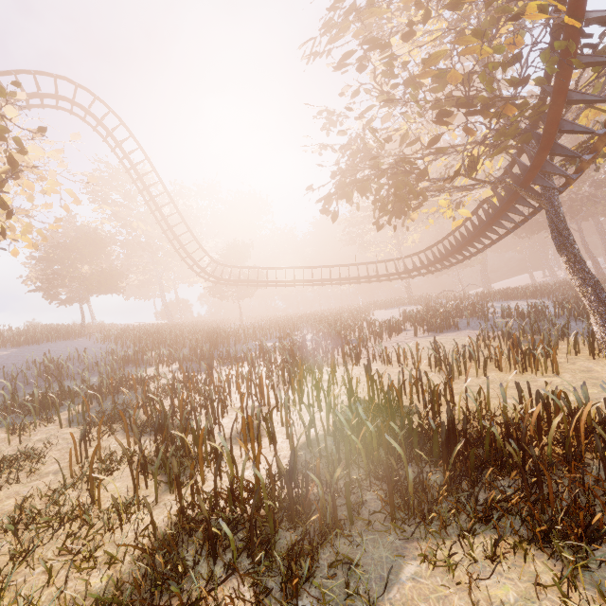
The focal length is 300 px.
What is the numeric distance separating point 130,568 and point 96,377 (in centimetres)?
1397

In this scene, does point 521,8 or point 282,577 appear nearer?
point 282,577

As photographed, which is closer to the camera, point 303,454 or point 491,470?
point 491,470

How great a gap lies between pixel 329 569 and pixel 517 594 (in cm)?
216

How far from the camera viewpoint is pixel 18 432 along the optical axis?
32.1ft

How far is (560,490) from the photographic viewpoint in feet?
15.0

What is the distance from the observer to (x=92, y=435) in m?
8.77

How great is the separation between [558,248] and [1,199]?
17.0 m

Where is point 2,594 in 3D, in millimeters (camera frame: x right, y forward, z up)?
(-3973, 4004, -3848)

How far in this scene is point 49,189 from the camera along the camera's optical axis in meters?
11.3

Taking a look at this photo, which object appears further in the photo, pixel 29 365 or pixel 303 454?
pixel 29 365

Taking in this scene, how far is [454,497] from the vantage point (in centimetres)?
479

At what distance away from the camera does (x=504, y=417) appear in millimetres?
5805

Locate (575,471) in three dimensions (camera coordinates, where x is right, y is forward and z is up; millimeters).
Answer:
(4345, 4836, -2682)

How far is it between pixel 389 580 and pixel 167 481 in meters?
4.62

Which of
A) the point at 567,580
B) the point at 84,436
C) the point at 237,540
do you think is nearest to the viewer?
the point at 567,580

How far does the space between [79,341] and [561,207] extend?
37949mm

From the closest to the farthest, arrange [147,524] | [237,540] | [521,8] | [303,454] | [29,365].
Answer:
[237,540], [147,524], [303,454], [521,8], [29,365]

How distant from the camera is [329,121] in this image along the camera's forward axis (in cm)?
1645

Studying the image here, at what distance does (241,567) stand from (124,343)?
26.7m

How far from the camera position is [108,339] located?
93.6ft

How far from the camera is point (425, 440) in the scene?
20.5ft

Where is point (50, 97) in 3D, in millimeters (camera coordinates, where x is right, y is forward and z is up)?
(-17567, 21094, 14337)
